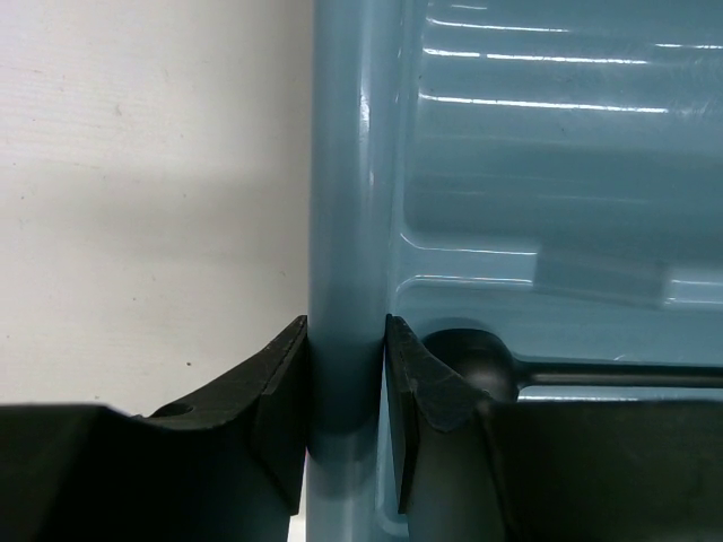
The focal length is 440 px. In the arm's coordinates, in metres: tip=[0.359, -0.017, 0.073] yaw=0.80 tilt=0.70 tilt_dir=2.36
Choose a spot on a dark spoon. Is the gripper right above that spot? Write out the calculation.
Dark spoon: at (475, 359)
Spot straight below the gripper: (347, 325)
Offset right in the image: about 0.055 m
Offset up in the image: about -0.029 m
Image right, in the arm's axes = (cos(yaw), sin(yaw)) = (cos(0.80), sin(0.80)) = (0.697, 0.717)
Image up, in the arm's axes = (-sin(yaw), cos(yaw)) = (-0.717, 0.697)
Move = offset right * image right + offset up * image up = 0.055 * (0.697, 0.717) + (-0.029) * (-0.717, 0.697) = (0.059, 0.019) m
Goal = tip + move = (0.359, -0.017) + (0.059, 0.019) = (0.418, 0.002) m
Length of the move = sqrt(0.059^2 + 0.019^2) = 0.062 m
Lined up (within 0.02 m)? 0.062 >= 0.02, so no
